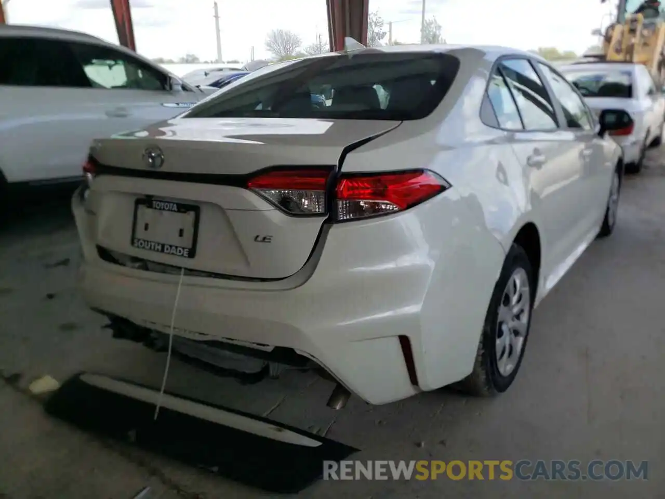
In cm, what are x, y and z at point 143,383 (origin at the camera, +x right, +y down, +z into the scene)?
(-82, 58, 240)

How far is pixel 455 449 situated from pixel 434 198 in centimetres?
93

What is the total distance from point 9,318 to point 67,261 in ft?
3.12

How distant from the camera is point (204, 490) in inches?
70.7

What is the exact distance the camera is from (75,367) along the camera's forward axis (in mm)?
2553

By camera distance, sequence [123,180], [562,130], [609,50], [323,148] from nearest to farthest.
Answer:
[323,148]
[123,180]
[562,130]
[609,50]

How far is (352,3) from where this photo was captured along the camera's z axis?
9.98 metres

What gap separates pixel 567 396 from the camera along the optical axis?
7.34 feet

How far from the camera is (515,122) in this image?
226cm

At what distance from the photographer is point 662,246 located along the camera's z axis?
4043mm

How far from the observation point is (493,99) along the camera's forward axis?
215cm

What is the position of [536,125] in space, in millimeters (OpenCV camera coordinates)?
(915, -557, 2480)

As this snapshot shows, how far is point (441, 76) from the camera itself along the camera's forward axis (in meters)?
2.04

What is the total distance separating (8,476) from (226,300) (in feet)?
3.37

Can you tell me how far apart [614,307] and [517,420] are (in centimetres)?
131

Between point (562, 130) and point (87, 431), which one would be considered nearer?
point (87, 431)

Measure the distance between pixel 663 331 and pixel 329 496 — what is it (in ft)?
6.39

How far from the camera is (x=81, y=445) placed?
2.02m

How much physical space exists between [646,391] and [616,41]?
971 centimetres

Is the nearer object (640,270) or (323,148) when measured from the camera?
(323,148)

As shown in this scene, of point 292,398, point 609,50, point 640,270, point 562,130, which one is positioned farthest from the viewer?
point 609,50

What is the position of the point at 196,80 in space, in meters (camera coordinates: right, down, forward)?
(-3.00, -3.72, 12.24)
